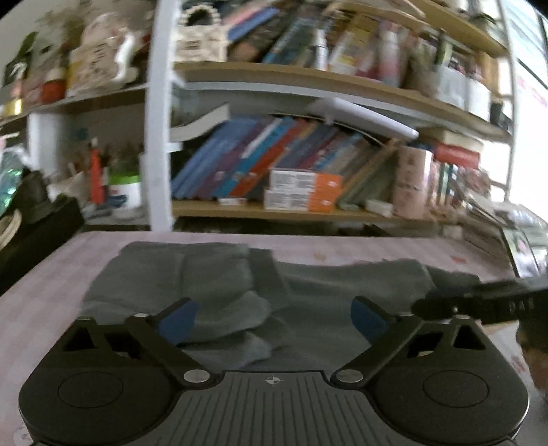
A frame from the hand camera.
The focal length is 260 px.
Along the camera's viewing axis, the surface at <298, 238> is 0.501 metres out.
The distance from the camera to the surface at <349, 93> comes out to 0.555 metres.
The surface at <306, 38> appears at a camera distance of 0.478 metres.
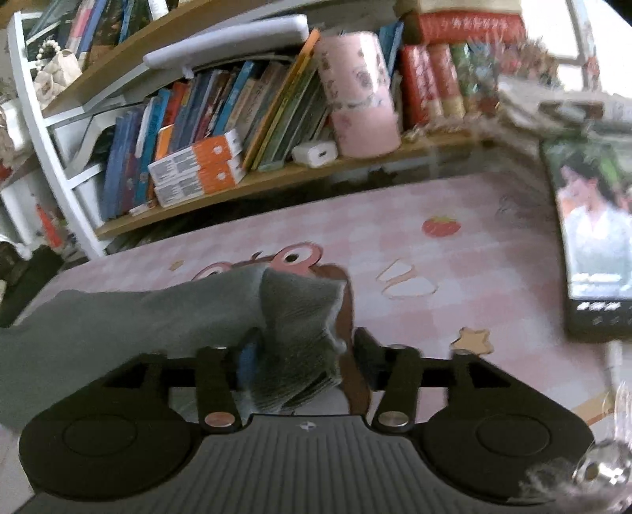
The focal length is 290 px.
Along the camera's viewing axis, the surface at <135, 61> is 0.364 metres out.
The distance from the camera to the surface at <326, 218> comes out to 0.336 metres.
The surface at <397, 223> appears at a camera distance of 0.285 metres.
